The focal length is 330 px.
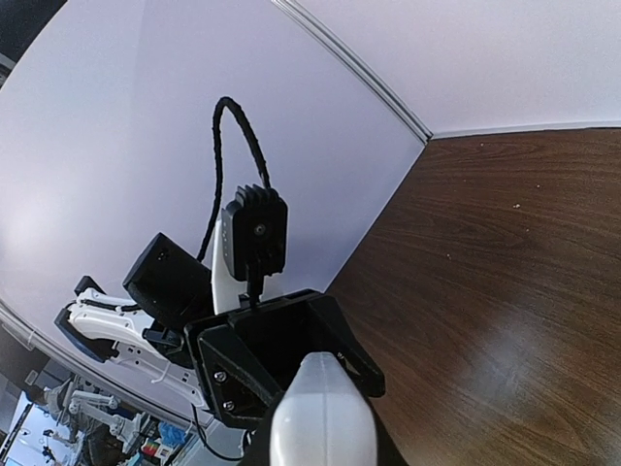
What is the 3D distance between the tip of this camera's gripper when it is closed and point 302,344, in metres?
0.12

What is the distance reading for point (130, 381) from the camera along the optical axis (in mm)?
679

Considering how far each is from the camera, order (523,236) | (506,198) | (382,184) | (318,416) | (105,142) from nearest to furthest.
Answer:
(318,416) < (523,236) < (506,198) < (105,142) < (382,184)

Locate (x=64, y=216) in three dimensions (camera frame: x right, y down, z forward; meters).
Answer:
(-0.555, -0.031, 0.583)

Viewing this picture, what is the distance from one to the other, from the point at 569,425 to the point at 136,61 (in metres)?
0.94

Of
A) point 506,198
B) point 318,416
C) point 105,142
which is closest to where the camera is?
point 318,416

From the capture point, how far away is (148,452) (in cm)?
78.0

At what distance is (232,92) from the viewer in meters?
0.68

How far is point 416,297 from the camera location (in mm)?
520

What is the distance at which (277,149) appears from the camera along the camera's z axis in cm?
73.2

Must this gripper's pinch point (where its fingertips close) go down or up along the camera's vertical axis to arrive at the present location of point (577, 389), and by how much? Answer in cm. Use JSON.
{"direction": "down", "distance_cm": 10.9}

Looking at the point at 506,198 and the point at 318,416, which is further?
the point at 506,198

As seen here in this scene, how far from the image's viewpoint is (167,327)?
279 mm

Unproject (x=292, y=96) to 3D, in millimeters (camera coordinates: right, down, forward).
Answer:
(-53, -313, 726)

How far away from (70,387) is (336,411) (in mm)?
944

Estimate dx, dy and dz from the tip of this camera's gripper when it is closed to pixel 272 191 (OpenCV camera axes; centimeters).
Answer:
(-2.6, -7.7, 9.3)

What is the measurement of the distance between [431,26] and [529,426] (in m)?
0.64

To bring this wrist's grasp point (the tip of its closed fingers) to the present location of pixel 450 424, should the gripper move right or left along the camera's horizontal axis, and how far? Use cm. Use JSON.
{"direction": "right", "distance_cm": 16.3}

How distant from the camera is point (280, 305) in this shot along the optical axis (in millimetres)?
206

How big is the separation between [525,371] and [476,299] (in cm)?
13.7

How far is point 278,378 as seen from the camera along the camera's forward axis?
20.3 cm

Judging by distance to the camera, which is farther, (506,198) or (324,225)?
(324,225)

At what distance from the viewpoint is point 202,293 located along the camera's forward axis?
0.26 m

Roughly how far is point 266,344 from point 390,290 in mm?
419

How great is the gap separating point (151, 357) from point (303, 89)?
647mm

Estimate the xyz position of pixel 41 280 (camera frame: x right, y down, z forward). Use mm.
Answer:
(-636, 114, 575)
